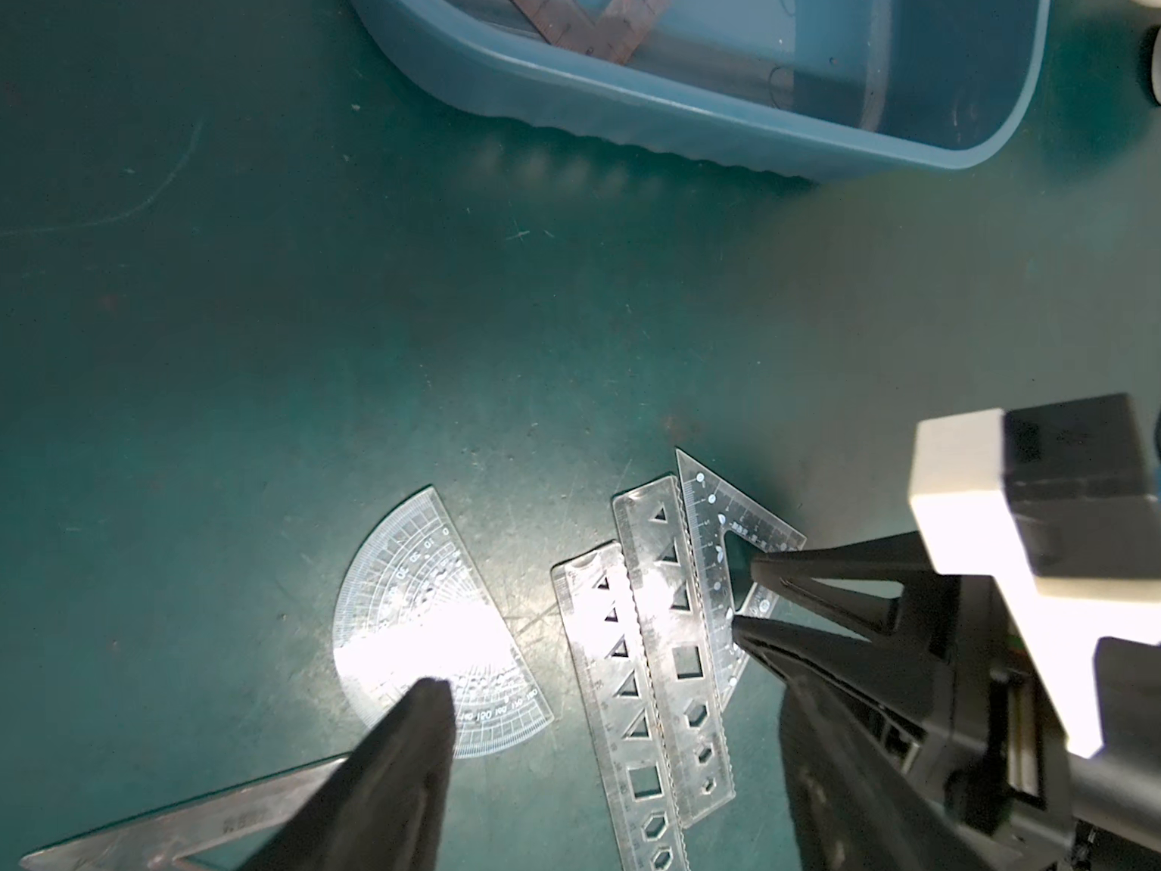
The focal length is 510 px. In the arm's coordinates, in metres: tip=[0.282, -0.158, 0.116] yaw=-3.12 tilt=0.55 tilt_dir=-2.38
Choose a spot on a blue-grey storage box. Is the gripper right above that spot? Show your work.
Blue-grey storage box: pixel (685, 103)
Where the gripper would land: (503, 536)
Offset right in the picture ≈ 0.037 m
Offset up in the picture ≈ 0.123 m
Picture right, in the arm's axes = (cos(yaw), sin(yaw)) = (cos(-3.12), sin(-3.12)) = (-1.000, -0.022)
Picture up, in the arm's axes = (-sin(yaw), cos(yaw)) = (0.022, -1.000)
Move = offset right × picture right + offset up × picture up = 0.037 × (-1.000, -0.022) + 0.123 × (0.022, -1.000) = (-0.034, -0.124) m
Target = tip + move = (0.282, -0.158) + (-0.034, -0.124) = (0.248, -0.282) m
Length of the move = √((-0.034)² + (-0.124)²) = 0.129 m
Lined up (within 0.02 m)? 0.129 ≥ 0.02, so no
